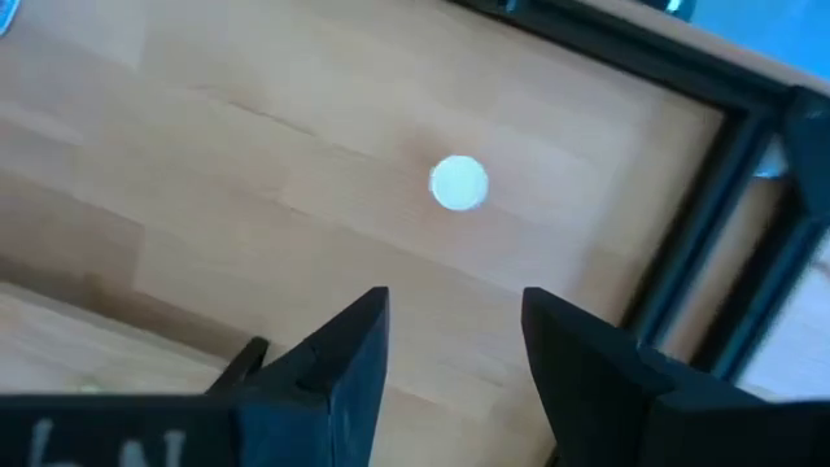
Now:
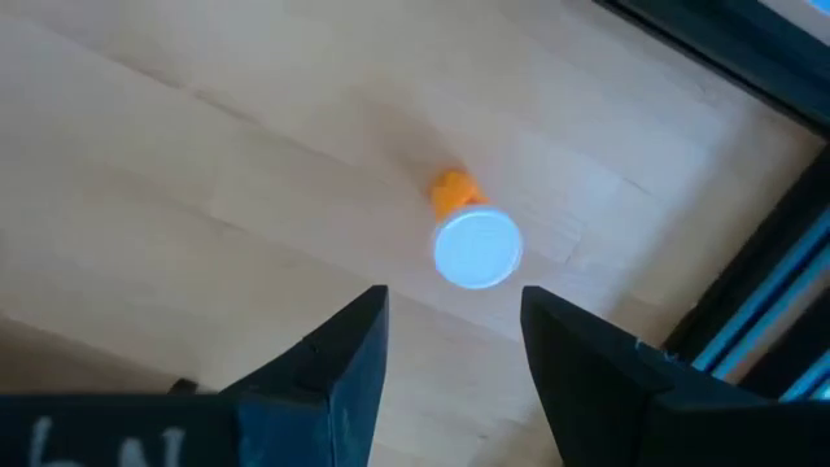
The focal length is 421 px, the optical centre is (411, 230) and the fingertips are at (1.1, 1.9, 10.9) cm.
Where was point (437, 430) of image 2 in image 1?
[457, 377]
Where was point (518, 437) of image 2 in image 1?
[527, 384]
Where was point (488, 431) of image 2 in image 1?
[501, 378]
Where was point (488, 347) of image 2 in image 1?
[493, 298]
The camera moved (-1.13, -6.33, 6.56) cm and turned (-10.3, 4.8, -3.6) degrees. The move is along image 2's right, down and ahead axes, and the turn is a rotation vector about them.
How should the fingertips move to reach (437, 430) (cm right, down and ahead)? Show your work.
Match in image 1: (457, 377)
Lens distortion: small
Corrected for the turn = (457, 377) rotated by (10.3, -4.8, 3.6) degrees = (414, 297)
Shift in y = 297 − 430 = -133 px
Pixels from centre = 297 − 230 = 67 px
Depth = (focal length × move down − pixels from centre × move ahead) / shift = (421 × (-6.33) − 67 × 6.56) / (-133) = (-2664.93 − 439.52) / (-133) = -3104.45 / (-133) = 23.3 cm
Right of the camera = (x − centre x) × depth / focal length = (437 − 411) × 23.3 / 421 = 1.4 cm
Down from the camera = (y − centre y) × depth / focal length = (430 − 230) × 23.3 / 421 = 11.1 cm
Offset = (right, down, depth) − fingertips = (1.4, 11.1, 23.3) − (1.1, 1.9, 10.9) = (0.3, 9.2, 12.4) cm
Between the fingers? no
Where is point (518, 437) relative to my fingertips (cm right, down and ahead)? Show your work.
Match in image 1: (527, 384)
Lens distortion: small
Corrected for the turn = (527, 384) rotated by (10.3, -4.8, 3.6) degrees = (478, 306)
Shift in y = 306 − 437 = -131 px
Pixels from centre = 306 − 230 = 76 px
Depth = (focal length × move down − pixels from centre × move ahead) / shift = (421 × (-6.33) − 76 × 6.56) / (-131) = (-2664.93 − 498.56) / (-131) = -3163.49 / (-131) = 24.1 cm
Right of the camera ≈ 6.1 cm
Down from the camera ≈ 12.0 cm
Offset = (right, down, depth) − fingertips = (6.1, 12.0, 24.1) − (1.1, 1.9, 10.9) = (5.0, 10.1, 13.2) cm
Between the fingers? no
